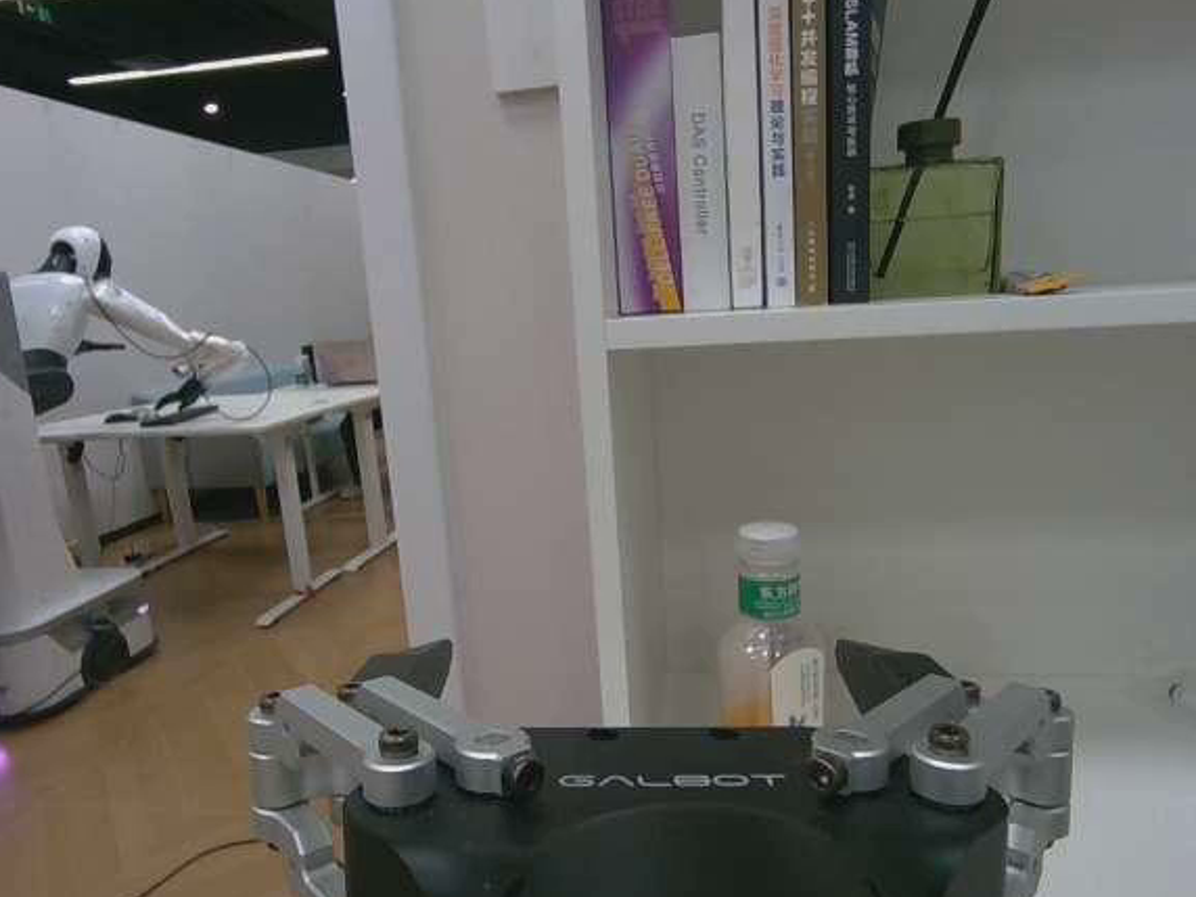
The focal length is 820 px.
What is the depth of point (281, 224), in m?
5.273
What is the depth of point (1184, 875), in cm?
49.3
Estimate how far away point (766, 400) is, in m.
0.729
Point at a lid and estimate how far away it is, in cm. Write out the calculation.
Position in the image: (764, 544)
Opposite edges: (737, 543), (799, 543)
Span in the image = 799 - 737 = 62 px
True span ≈ 4.0 cm
Distance from the camera = focal length × true span / span in the image = 820 × 4.0 / 62 = 52.9 cm
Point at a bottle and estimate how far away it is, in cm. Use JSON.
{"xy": [770, 649], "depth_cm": 53.5}
